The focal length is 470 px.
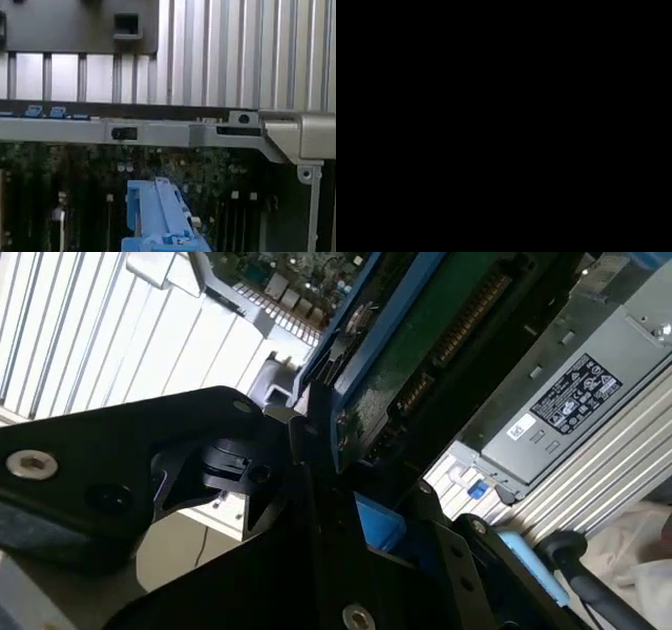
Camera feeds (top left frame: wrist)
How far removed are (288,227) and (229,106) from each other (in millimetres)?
154

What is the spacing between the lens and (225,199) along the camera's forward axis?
1.725 feet

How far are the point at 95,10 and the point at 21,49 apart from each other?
0.092 metres

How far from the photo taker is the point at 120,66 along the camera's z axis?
52.3 centimetres

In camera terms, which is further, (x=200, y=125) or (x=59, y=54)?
(x=59, y=54)

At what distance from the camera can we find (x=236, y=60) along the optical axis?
54.0 centimetres

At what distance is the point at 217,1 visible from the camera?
537mm

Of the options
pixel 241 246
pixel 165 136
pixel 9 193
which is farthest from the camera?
pixel 241 246

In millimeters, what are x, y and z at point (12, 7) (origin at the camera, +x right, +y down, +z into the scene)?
(-170, -130, 501)

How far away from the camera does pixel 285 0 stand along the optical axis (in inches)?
21.58

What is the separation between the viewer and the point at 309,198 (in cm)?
39.2

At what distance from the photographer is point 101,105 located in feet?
1.665

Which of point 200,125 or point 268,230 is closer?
point 200,125

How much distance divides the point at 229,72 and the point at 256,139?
168mm

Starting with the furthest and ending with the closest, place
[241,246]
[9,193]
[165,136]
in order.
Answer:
[241,246], [9,193], [165,136]

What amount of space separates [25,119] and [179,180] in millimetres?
220

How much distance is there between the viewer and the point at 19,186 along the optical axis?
0.498 metres

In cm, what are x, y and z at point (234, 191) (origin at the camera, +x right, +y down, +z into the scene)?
(7.2, 7.3, 52.5)

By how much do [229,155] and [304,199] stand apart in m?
0.135

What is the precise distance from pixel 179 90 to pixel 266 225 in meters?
0.178

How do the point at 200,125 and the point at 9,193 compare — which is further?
the point at 9,193

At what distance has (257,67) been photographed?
1.781 ft

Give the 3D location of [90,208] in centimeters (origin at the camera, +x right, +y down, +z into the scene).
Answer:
(-8.6, 9.1, 50.7)
